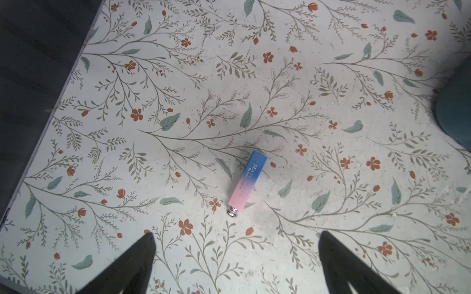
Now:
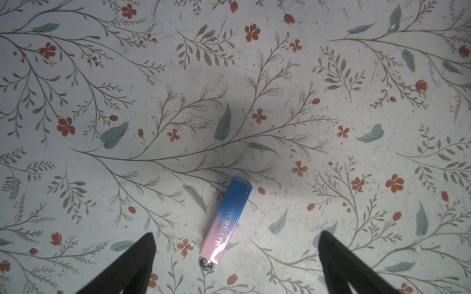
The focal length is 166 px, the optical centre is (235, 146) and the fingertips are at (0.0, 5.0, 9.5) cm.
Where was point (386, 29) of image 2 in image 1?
[361, 57]
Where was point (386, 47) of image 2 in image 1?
[362, 69]
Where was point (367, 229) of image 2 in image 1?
[353, 197]
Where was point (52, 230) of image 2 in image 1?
[119, 187]
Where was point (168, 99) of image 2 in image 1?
[208, 99]
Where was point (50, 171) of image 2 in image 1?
[122, 145]
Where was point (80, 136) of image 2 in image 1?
[146, 121]
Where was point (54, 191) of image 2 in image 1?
[123, 159]
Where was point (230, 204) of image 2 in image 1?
[252, 167]
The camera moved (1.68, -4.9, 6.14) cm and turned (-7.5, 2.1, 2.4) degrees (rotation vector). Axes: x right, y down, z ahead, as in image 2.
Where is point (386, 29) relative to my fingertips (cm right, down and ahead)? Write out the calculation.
Match in image 1: (361, 57)
Lens distortion: small
Corrected for the turn = (361, 57) rotated by (7.5, -2.1, -2.4) degrees = (357, 24)
Parallax in x = 357 - 386 = -29 px
Pixels from centre = 357 - 235 = 122 px
Depth = (focal length · move right - pixels from centre · move ahead) / parallax = (166 · 1.68 - 122 · 6.14) / (-29) = (278.88 - 749.08) / (-29) = -470.2 / (-29) = 16.2 cm
Right of the camera ≈ 14.9 cm
Down from the camera ≈ -10.8 cm
Offset = (right, down, depth) - fingertips = (14.9, -10.8, 16.2) - (0.0, 5.0, 9.5) = (14.9, -15.8, 6.7) cm
Between the fingers? no
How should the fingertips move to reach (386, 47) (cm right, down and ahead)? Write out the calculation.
Match in image 1: (362, 69)
Lens distortion: small
Corrected for the turn = (362, 69) rotated by (7.5, -2.1, -2.4) degrees = (358, 38)
Parallax in x = 358 - 386 = -28 px
Pixels from centre = 358 - 235 = 123 px
Depth = (focal length · move right - pixels from centre · move ahead) / parallax = (166 · 1.68 - 123 · 6.14) / (-28) = (278.88 - 755.22) / (-28) = -476.34 / (-28) = 17.0 cm
Right of the camera ≈ 15.6 cm
Down from the camera ≈ -9.6 cm
Offset = (right, down, depth) - fingertips = (15.6, -9.6, 17.0) - (0.0, 5.0, 9.5) = (15.6, -14.6, 7.5) cm
Between the fingers? no
